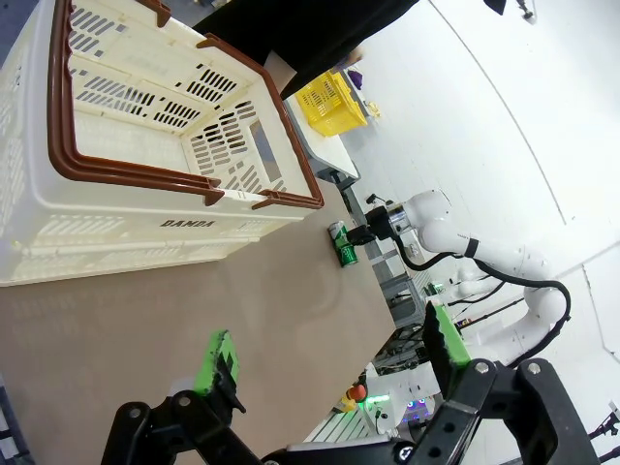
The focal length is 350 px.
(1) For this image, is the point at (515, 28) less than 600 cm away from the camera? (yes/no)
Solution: Yes
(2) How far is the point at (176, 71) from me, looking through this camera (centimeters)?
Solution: About 43.0 cm
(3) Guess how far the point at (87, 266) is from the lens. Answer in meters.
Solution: About 0.319 m
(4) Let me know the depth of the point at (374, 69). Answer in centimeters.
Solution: About 457.3 cm
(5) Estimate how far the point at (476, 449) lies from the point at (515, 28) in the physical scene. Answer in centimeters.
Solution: About 549.1 cm
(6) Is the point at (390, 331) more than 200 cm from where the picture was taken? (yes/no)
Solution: No
